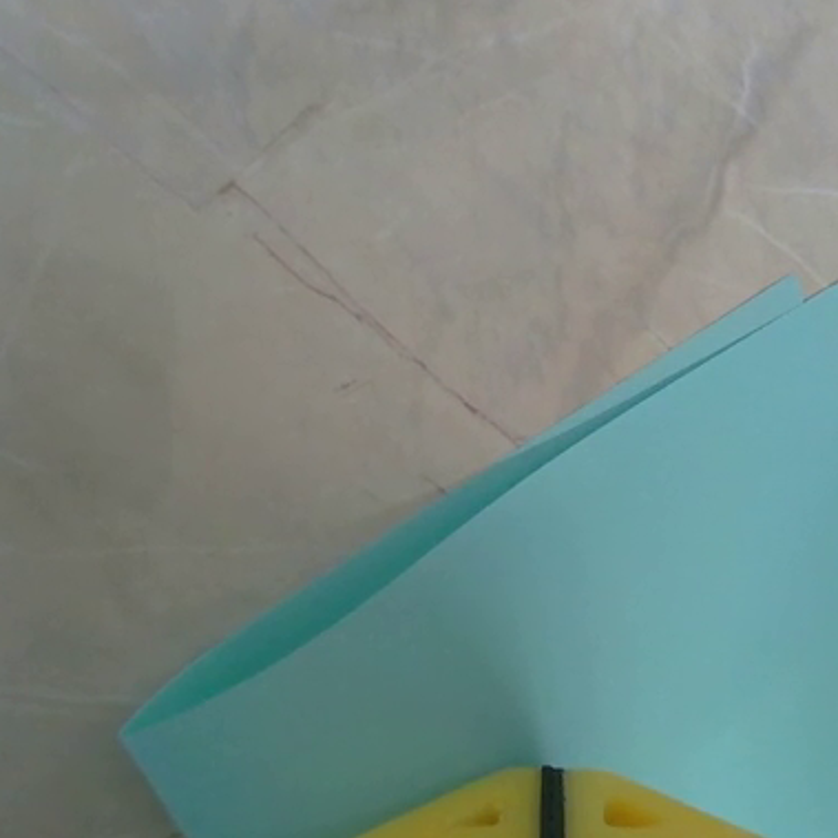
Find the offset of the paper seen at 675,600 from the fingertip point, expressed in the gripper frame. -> Should be 1.4 cm right, 1.6 cm up and 1.9 cm forward.
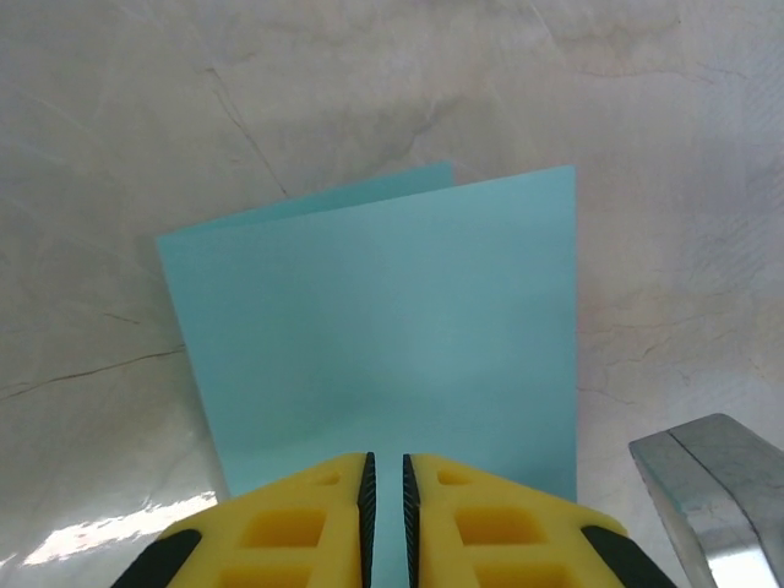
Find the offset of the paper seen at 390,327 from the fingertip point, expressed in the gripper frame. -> Should be 0.1 cm right, 0.9 cm up and 4.2 cm forward.
